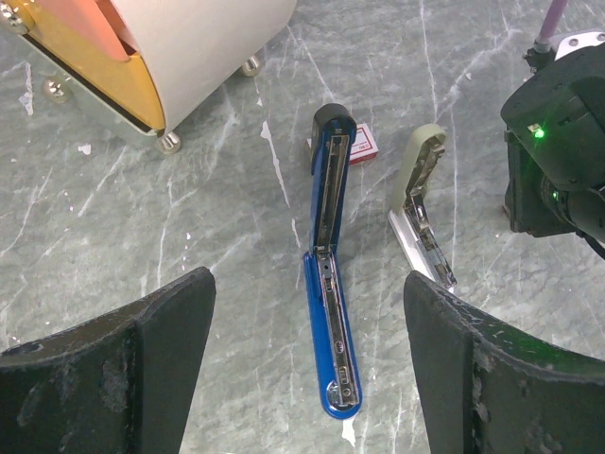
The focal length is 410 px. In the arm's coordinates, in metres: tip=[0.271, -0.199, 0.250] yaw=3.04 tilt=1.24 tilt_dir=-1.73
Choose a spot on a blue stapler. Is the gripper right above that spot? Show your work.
Blue stapler: pixel (335, 125)
Where the gripper would land: (273, 338)
Offset right in the image ≈ 0.028 m
Offset up in the image ≈ 0.129 m
Image right, in the arm's axes = (cos(yaw), sin(yaw)) = (cos(3.04), sin(3.04)) = (-0.995, 0.101)
Image up, in the arm's axes = (-sin(yaw), cos(yaw)) = (-0.101, -0.995)
Move = offset right × image right + offset up × image up = 0.028 × (-0.995, 0.101) + 0.129 × (-0.101, -0.995) = (-0.041, -0.126) m
Target = tip + move = (0.271, -0.199) + (-0.041, -0.126) = (0.230, -0.325) m
Length of the move = √((-0.041)² + (-0.126)²) = 0.133 m
Lined up (within 0.02 m)? 0.133 ≥ 0.02, so no
